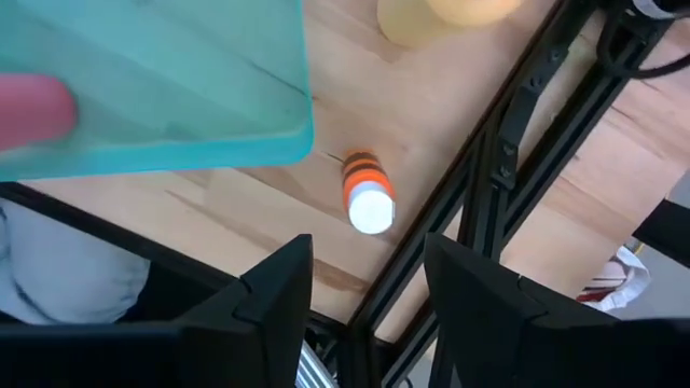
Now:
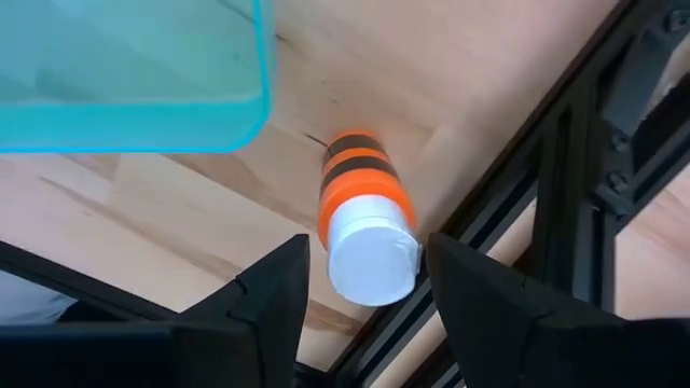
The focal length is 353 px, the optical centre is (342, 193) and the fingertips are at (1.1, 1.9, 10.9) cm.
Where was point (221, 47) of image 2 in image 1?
[280, 105]
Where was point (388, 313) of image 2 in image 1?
[385, 275]
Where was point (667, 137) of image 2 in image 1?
[552, 145]
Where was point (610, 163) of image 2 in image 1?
[501, 161]
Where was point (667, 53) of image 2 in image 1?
[535, 97]
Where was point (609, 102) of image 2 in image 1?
[502, 126]
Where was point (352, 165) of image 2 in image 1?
[359, 168]
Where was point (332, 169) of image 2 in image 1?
[348, 172]
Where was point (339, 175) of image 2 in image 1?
[352, 173]
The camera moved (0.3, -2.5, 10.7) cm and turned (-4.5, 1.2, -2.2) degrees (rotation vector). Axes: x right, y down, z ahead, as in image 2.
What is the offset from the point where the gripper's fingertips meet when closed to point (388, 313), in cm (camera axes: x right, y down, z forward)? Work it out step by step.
In image 1: (385, 275)
Lens distortion: small
Without the rotation = (385, 275) rotated by (4.5, -1.2, 2.2) degrees = (374, 248)
Disparity in y = 248 − 313 = -65 px
Pixels from centre = 248 − 193 = 55 px
Depth = (focal length × move down − pixels from centre × move ahead) ÷ disparity = (353 × (-2.5) − 55 × 10.7) ÷ (-65) = (-882.5 − 588.5) ÷ (-65) = -1471 ÷ (-65) = 22.6 cm
Right of the camera = (x − centre x) × depth ÷ focal length = (388 − 342) × 22.6 ÷ 353 = 2.9 cm
Down from the camera = (y − centre y) × depth ÷ focal length = (313 − 193) × 22.6 ÷ 353 = 7.7 cm
From the fingertips = (right, down, depth) − fingertips = (2.9, 7.7, 22.6) − (1.1, 1.9, 10.9) = (1.8, 5.8, 11.7) cm
Is that point where the fingertips would close? no
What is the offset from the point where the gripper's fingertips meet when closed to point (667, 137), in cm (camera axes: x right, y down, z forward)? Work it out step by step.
In image 1: (552, 145)
Lens distortion: small
Without the rotation = (552, 145) rotated by (4.5, -1.2, 2.2) degrees = (547, 125)
Disparity in x = 547 − 667 = -120 px
Pixels from centre = 547 − 342 = 205 px
Depth = (focal length × move right − pixels from centre × move ahead) ÷ disparity = (353 × 0.3 − 205 × 10.7) ÷ (-120) = (105.9 − 2193.5) ÷ (-120) = -2087.6 ÷ (-120) = 17.4 cm
Right of the camera ≈ 16.3 cm
Down from the camera ≈ -2.8 cm
From the fingertips = (right, down, depth) − fingertips = (16.3, -2.8, 17.4) − (1.1, 1.9, 10.9) = (15.2, -4.7, 6.5) cm
Is that point where the fingertips would close? no
